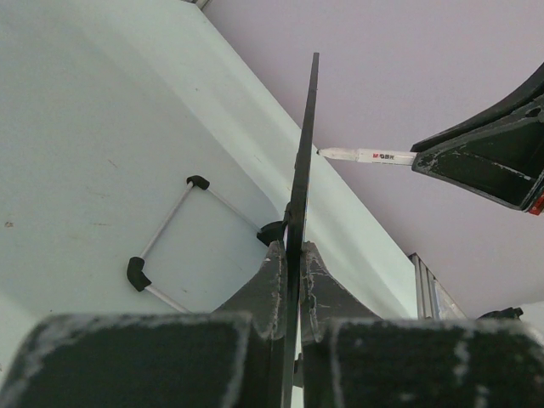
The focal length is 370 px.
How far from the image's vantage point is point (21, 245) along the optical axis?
0.786 ft

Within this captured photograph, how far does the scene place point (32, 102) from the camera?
312 mm

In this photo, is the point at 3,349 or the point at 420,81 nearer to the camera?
the point at 3,349

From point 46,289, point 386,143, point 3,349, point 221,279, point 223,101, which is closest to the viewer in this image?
point 3,349

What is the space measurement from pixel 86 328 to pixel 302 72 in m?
0.77

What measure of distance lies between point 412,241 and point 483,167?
611mm

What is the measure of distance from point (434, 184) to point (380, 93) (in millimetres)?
225

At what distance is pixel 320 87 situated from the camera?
750mm

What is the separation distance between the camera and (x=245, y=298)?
88mm

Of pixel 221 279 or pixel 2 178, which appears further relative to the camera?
pixel 221 279

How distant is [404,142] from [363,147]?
0.09 meters

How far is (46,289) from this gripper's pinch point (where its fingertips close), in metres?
0.17

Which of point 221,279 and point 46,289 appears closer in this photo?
point 46,289

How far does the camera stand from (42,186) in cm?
27.3

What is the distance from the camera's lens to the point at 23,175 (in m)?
0.27

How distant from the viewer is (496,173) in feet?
0.80

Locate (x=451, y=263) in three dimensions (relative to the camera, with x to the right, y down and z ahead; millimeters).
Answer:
(416, 137, 814)

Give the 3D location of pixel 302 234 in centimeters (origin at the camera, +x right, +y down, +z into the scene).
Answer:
(1.2, 1.1, 13.8)

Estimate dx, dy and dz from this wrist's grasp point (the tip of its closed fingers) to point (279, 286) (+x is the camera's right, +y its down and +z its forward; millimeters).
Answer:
(-8, 3, -51)

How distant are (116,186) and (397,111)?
0.58 m

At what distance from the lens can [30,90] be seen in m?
0.32

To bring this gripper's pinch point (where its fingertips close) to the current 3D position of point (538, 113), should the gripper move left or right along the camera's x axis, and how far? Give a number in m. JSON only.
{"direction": "right", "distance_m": 0.159}

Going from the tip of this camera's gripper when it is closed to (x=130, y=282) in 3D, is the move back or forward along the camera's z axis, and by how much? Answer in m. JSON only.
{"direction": "forward", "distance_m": 0.128}

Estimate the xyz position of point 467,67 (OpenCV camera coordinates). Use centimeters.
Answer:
(36.7, -25.7, 65.7)

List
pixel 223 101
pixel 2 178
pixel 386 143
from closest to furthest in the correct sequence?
pixel 2 178
pixel 223 101
pixel 386 143

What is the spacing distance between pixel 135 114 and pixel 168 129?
39 mm

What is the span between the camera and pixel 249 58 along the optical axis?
770 millimetres
